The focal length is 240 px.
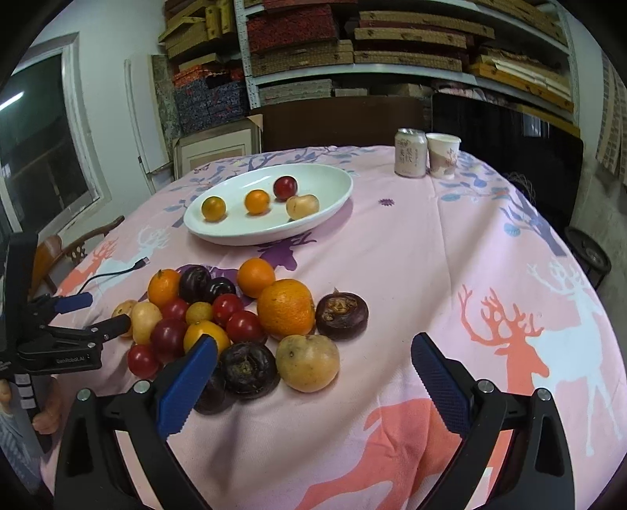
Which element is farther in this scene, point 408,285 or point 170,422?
point 408,285

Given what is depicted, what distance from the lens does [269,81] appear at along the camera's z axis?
96.9cm

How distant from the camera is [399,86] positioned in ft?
2.954

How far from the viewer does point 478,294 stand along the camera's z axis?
0.187 meters

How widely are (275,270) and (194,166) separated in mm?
1381

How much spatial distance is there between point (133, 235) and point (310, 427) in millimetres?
435

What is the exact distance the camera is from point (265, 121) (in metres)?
1.085

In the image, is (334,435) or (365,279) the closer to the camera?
(334,435)

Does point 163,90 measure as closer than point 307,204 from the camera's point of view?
No

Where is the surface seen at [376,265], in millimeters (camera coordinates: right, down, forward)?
(63, -4, 242)

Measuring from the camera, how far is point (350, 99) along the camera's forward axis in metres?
0.948

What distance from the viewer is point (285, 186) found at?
0.343 meters

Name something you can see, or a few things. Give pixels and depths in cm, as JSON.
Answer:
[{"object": "paper cup", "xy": [443, 155], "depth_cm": 37.7}, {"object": "tan round fruit", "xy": [308, 363], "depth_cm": 13.5}, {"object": "pink drink can", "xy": [410, 153], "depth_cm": 38.7}]

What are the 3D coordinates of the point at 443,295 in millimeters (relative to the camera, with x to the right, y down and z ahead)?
(112, 24, 190)

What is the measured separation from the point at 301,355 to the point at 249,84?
1395 millimetres

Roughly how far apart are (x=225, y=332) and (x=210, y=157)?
1368mm

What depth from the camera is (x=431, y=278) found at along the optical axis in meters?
0.219

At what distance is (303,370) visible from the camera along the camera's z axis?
135 mm
